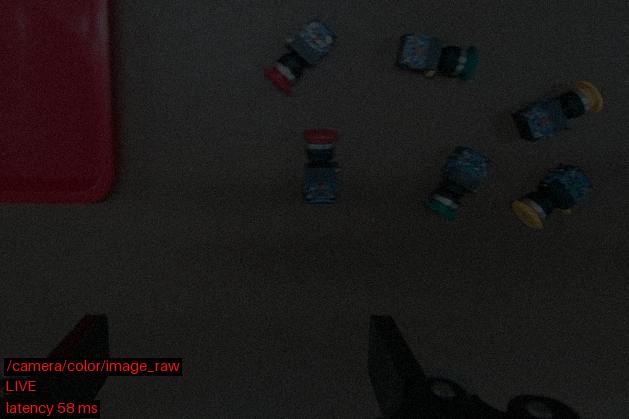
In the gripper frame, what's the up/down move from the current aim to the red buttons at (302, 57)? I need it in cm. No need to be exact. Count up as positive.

14

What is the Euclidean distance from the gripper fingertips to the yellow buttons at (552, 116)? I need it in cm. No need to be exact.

45

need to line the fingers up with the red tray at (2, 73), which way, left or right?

left

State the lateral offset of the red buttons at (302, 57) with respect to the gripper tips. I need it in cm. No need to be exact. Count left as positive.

-4

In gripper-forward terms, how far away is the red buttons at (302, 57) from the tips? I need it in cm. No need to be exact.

30

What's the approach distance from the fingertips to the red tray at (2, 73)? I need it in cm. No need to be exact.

32

